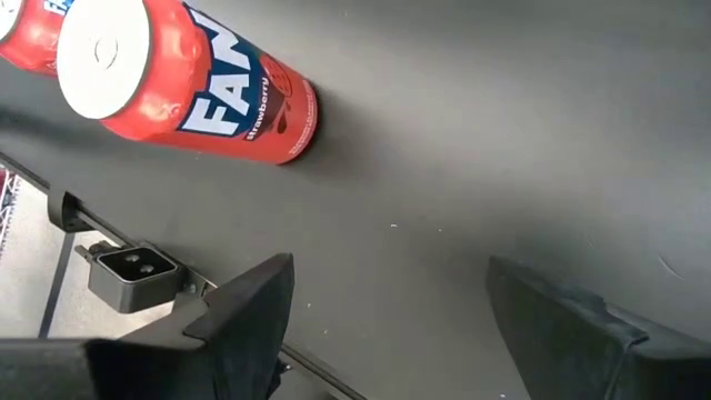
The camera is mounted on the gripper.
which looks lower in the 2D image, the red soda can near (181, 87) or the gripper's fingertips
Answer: the gripper's fingertips
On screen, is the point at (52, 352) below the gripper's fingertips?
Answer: yes
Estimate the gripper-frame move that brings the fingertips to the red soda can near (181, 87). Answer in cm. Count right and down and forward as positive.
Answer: [-8.1, -4.8, 5.6]
